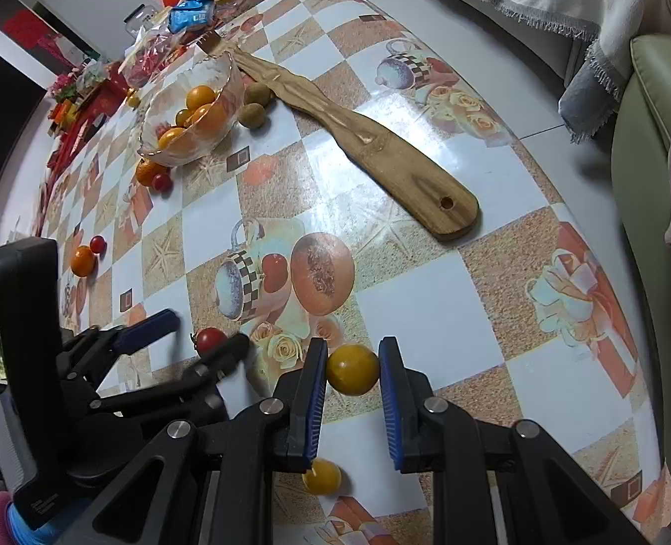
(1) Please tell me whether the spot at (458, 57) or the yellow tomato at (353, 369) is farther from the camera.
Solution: The spot at (458, 57)
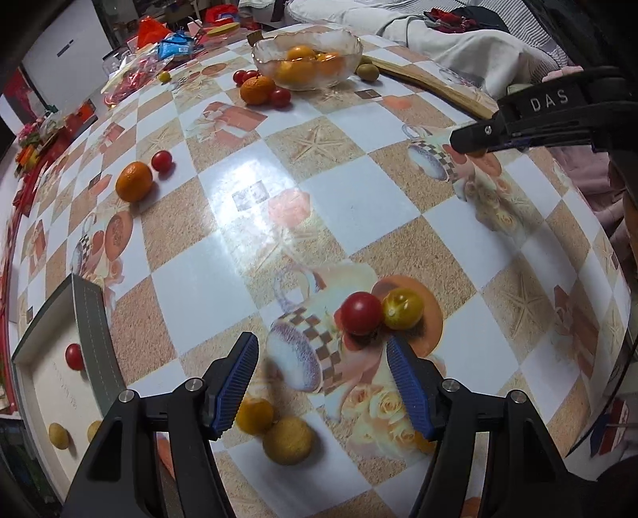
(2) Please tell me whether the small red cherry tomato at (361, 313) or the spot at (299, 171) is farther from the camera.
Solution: The spot at (299, 171)
